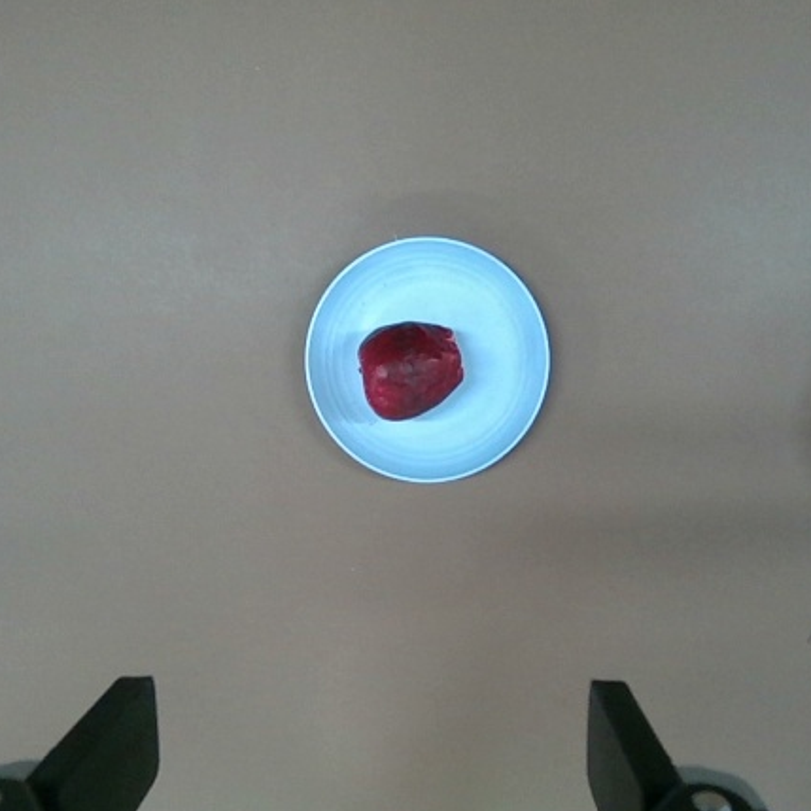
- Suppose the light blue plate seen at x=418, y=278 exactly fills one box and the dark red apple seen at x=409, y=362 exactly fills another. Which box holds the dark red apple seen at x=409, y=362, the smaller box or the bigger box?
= the smaller box
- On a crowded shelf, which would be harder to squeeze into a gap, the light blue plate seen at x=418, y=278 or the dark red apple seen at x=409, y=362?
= the light blue plate
